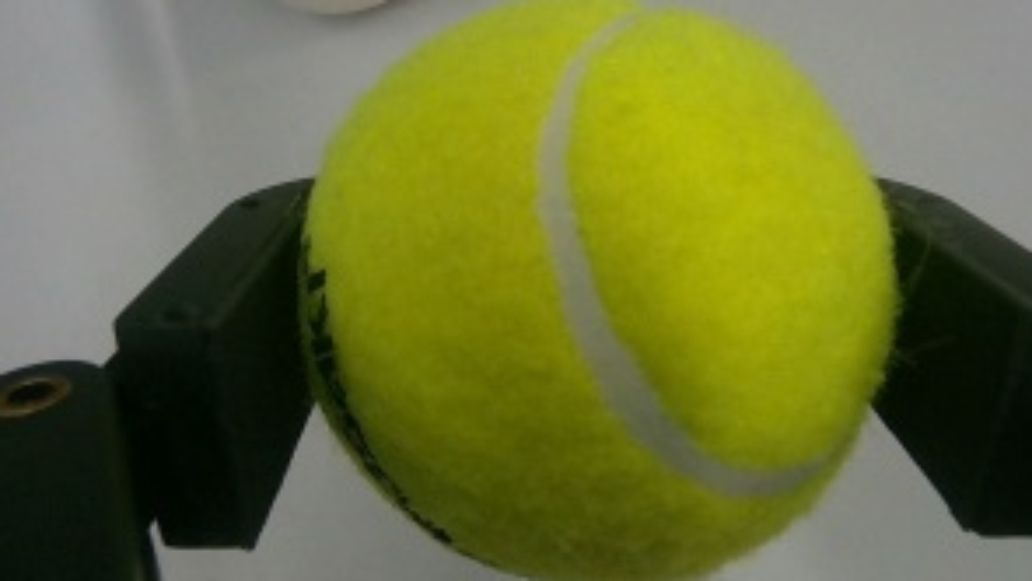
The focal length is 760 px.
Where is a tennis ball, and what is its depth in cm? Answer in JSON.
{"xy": [596, 264], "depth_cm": 6.5}
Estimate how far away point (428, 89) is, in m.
0.075
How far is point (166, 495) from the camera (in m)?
0.075
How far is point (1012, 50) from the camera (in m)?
0.216
